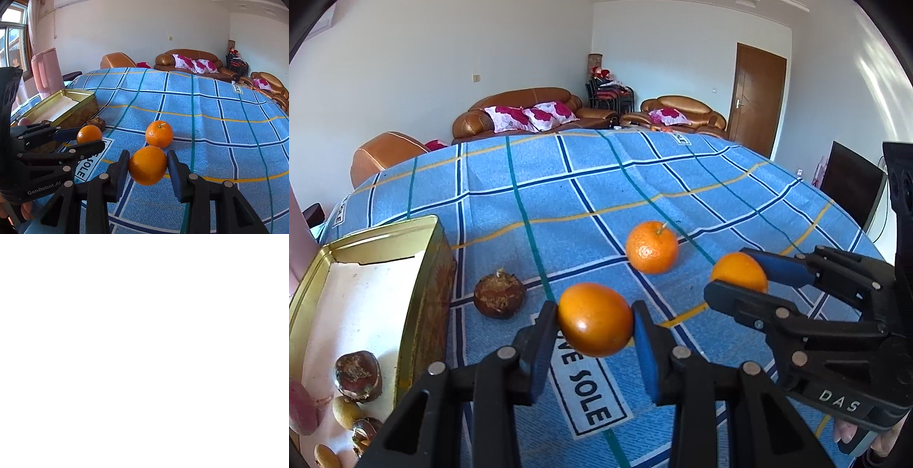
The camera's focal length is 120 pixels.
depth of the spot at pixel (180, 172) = 7.9 centimeters
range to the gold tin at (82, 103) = 24.9 centimeters
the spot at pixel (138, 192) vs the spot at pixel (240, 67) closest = the spot at pixel (138, 192)
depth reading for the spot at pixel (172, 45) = 247.2 centimeters
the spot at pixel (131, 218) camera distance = 10.1 centimeters
